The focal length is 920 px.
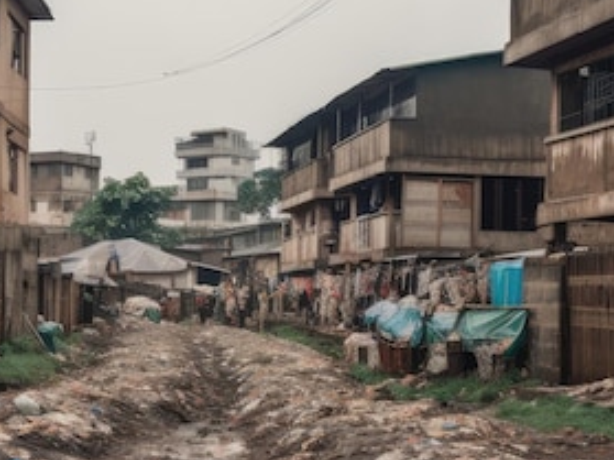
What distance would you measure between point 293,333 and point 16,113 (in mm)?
12294

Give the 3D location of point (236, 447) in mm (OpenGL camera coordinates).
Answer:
(-1067, -3309, -13739)

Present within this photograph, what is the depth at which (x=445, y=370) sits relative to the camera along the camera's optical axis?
16765 mm

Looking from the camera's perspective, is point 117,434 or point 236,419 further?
point 236,419

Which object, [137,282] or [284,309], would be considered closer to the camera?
[284,309]

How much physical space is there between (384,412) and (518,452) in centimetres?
331

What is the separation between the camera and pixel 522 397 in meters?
14.2

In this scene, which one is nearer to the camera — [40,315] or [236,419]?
[236,419]

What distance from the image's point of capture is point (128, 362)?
71.4ft

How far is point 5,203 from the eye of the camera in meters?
24.3

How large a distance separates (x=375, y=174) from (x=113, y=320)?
14380mm

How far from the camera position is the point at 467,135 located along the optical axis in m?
28.5

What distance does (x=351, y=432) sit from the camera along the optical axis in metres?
12.5

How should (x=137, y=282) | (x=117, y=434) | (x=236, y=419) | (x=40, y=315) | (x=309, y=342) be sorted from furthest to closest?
1. (x=137, y=282)
2. (x=309, y=342)
3. (x=40, y=315)
4. (x=236, y=419)
5. (x=117, y=434)

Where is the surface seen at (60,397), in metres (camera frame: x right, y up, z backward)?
(-3.98, -2.70, -14.43)

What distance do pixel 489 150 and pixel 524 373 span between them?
13.8m

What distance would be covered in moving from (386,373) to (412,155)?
1066 cm

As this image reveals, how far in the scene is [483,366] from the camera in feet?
52.6

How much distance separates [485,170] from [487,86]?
2.58 meters

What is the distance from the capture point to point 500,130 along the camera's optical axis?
94.6ft

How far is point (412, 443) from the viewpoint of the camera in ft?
36.5

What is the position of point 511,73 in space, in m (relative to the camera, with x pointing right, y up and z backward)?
(6.16, 4.70, -29.19)

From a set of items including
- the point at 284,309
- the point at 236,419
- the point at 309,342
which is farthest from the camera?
the point at 284,309
